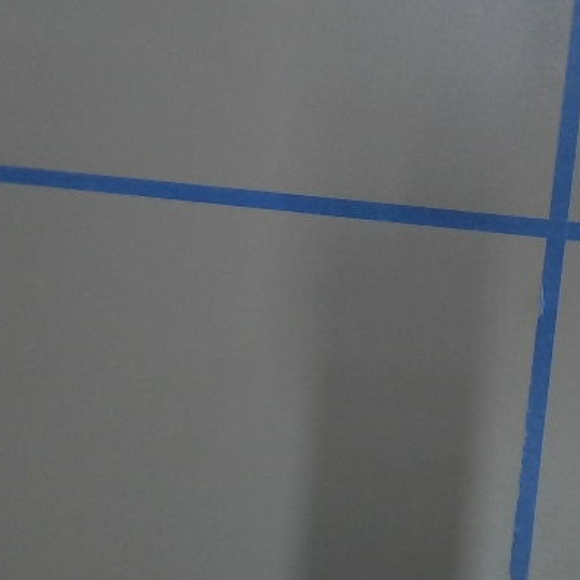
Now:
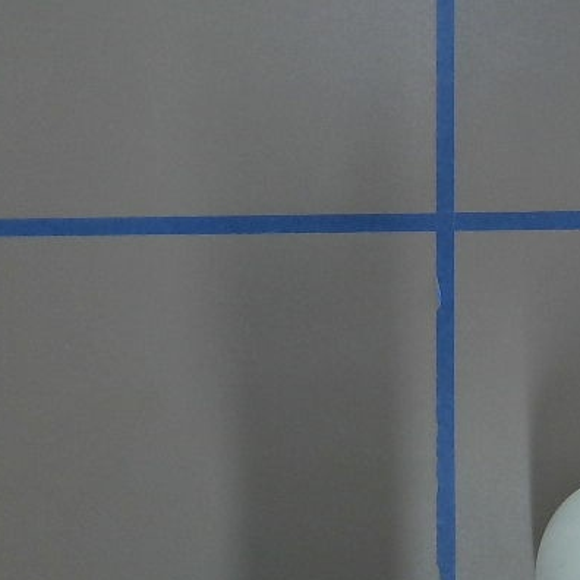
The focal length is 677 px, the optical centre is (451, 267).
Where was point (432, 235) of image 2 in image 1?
[542, 241]
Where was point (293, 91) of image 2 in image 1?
[419, 82]
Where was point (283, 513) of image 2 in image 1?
[362, 499]
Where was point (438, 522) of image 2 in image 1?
[516, 530]
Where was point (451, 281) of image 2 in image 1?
[557, 290]
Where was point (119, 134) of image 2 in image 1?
[245, 107]
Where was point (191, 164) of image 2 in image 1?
[311, 144]
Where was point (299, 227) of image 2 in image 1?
[410, 218]
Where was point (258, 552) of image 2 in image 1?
[333, 534]
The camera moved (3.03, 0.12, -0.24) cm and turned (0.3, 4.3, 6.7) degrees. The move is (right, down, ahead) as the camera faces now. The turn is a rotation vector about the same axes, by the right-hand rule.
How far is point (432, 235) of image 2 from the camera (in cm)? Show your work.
Match in image 1: (542, 241)
Lens distortion: small
With the camera's turn undone = (542, 241) rotated by (-0.3, -4.3, -6.7) degrees = (487, 237)
Parallax in x = 487 - 432 = 55 px
Pixels from centre = 487 - 451 = 36 px
Depth = (focal length × move right - pixels from centre × move ahead) / parallax = (677 × 3.03 - 36 × (-0.24)) / 55 = (2051.31 - (-8.64)) / 55 = 2059.95 / 55 = 37.5 cm
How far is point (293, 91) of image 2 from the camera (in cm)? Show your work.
Match in image 1: (419, 82)
Lens distortion: small
With the camera's turn undone = (419, 82) rotated by (-0.3, -4.3, -6.7) degrees = (347, 92)
Parallax in x = 347 - 293 = 54 px
Pixels from centre = 347 - 451 = -104 px
Depth = (focal length × move right - pixels from centre × move ahead) / parallax = (677 × 3.03 - (-104) × (-0.24)) / 54 = (2051.31 - 24.96) / 54 = 2026.35 / 54 = 37.5 cm
